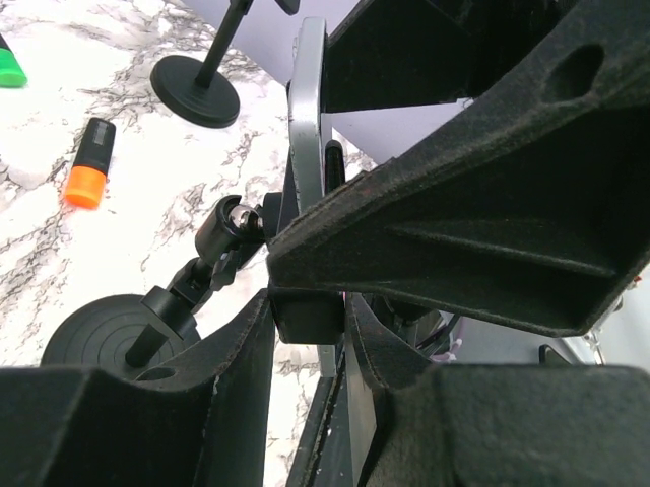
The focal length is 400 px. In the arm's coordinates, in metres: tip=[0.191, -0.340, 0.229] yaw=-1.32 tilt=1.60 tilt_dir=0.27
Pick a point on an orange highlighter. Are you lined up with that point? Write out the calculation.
Orange highlighter: at (84, 190)
Going straight down, the gripper lands at: (152, 440)
Error right in the image ~ -0.113 m
Error up in the image ~ 0.174 m
Image right, in the arm's axes = (cos(yaw), sin(yaw)) = (cos(-1.32), sin(-1.32)) = (0.248, -0.969)
Image up, in the arm's axes = (-sin(yaw), cos(yaw)) = (0.969, 0.248)
Move = error right * image right + error up * image up = -0.113 * (0.248, -0.969) + 0.174 * (0.969, 0.248) = (0.141, 0.153) m
Target = tip + move = (0.191, -0.340) + (0.141, 0.153) = (0.332, -0.187) m
Length of the move = sqrt(0.141**2 + 0.153**2) = 0.208 m
Lined up (within 0.02 m)? 0.208 >= 0.02, so no
